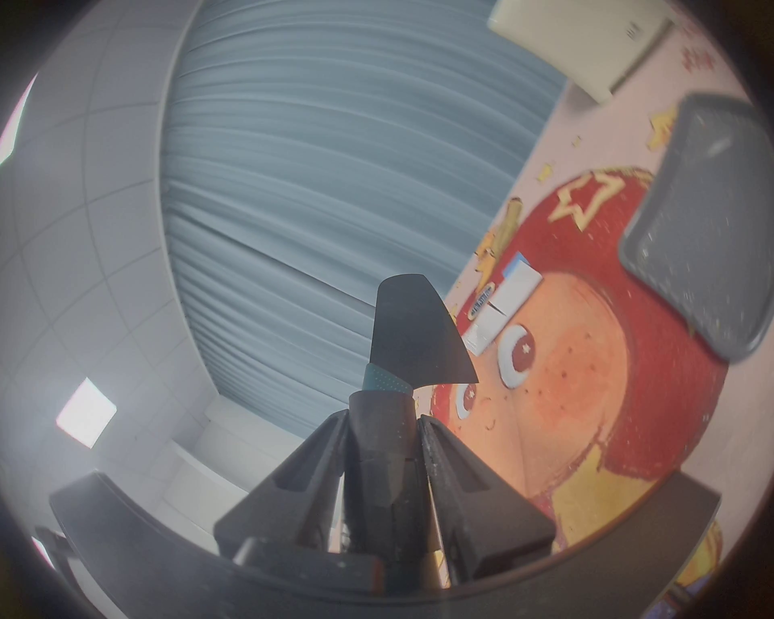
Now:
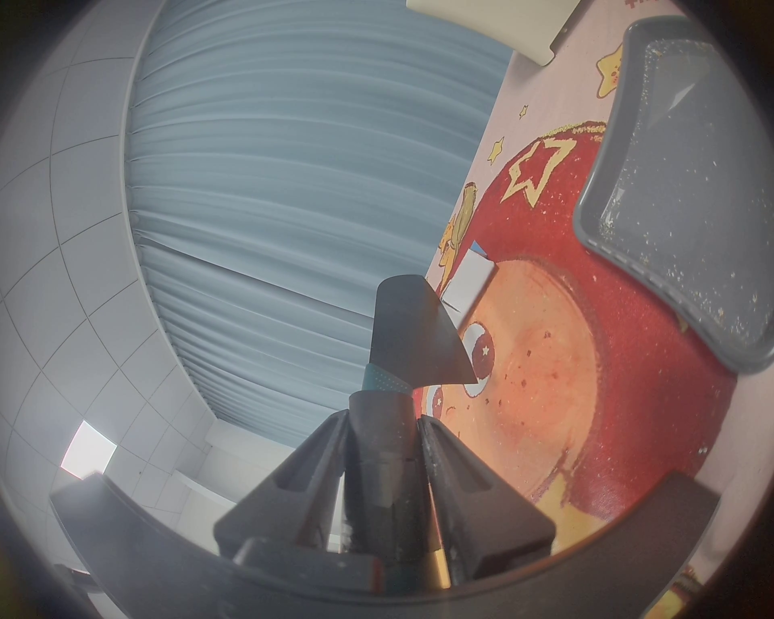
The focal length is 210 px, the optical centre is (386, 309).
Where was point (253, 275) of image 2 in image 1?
[278, 258]
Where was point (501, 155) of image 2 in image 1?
[551, 178]
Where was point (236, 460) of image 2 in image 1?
[231, 436]
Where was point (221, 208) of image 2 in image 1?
[255, 187]
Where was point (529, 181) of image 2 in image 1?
[578, 207]
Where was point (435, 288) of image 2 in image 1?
[470, 291]
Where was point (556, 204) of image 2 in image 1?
[602, 232]
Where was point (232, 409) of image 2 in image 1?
[235, 386]
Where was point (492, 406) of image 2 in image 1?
[532, 395]
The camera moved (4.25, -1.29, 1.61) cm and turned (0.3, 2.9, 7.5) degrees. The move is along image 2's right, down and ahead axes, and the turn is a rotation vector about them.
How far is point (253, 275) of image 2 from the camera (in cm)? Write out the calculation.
Same point in image 1: (278, 258)
Lens distortion: too large to triangulate
Estimated depth ≈ 102.9 cm
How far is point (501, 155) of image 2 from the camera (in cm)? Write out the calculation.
Same point in image 1: (551, 178)
Lens distortion: too large to triangulate
Estimated depth ≈ 20.0 cm
